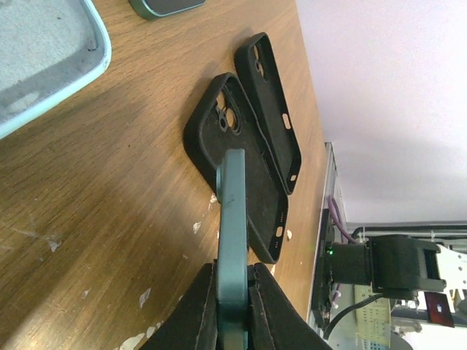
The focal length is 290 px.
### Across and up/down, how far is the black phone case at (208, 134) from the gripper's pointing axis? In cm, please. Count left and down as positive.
(1.5, -2.1)

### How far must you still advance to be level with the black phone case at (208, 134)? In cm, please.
9.8

